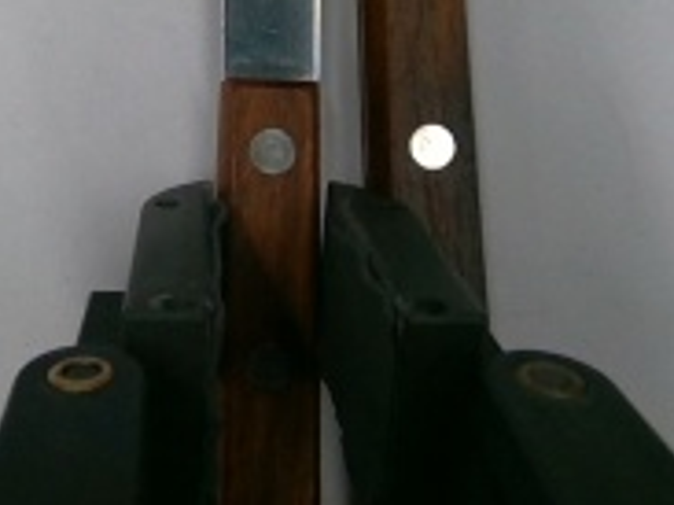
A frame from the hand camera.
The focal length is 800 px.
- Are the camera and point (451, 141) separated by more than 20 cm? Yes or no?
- no
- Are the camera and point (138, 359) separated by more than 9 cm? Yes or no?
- no
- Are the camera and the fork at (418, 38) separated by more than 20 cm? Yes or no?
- no
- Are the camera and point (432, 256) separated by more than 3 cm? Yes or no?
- yes
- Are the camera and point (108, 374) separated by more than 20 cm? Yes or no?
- no
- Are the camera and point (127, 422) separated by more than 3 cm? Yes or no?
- yes
